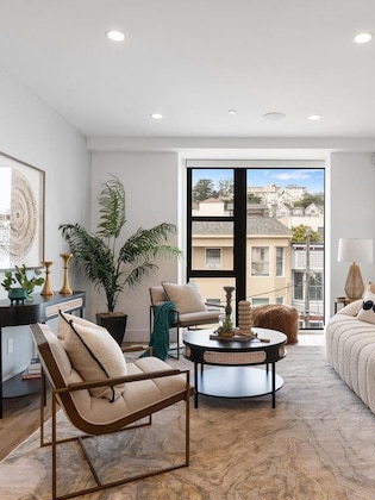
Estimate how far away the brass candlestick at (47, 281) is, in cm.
408.0
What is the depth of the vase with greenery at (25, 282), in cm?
339.1
